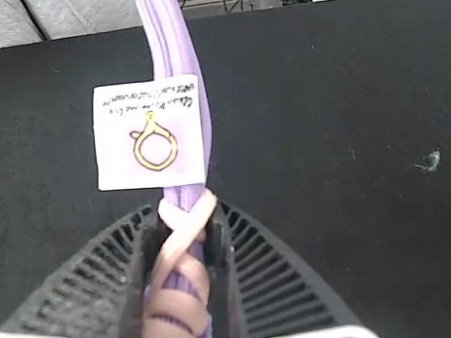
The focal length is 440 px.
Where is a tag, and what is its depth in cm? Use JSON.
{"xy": [146, 122], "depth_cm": 12.7}
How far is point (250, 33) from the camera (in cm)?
41.0
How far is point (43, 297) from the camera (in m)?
0.10
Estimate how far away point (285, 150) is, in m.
0.36
